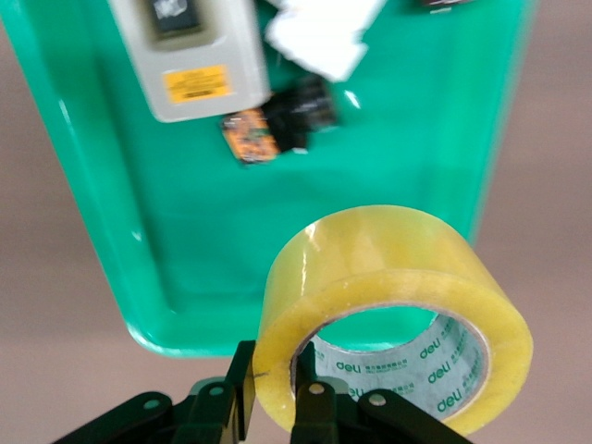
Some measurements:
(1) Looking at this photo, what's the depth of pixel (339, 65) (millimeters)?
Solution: The camera is 182 mm from pixel (339, 65).
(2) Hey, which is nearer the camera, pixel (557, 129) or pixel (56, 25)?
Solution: pixel (56, 25)
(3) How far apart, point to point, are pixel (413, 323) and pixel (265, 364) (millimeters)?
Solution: It comes to 208 mm.
